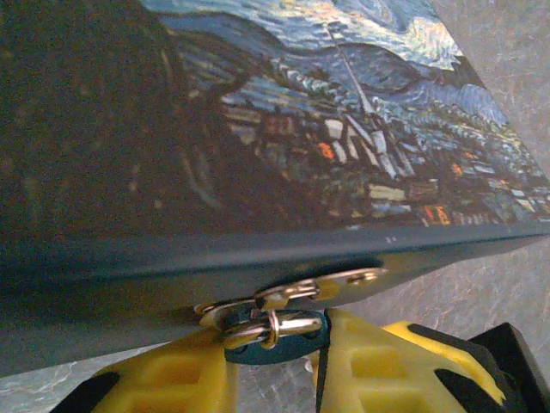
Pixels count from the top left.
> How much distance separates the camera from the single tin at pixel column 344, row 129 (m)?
0.064 m
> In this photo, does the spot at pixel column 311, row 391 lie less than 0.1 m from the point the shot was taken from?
No
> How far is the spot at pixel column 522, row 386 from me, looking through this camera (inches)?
5.6 in
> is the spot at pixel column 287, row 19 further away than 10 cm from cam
No
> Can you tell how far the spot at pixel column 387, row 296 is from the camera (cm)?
24.9 cm
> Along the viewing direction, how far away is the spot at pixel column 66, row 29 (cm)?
4.8 cm
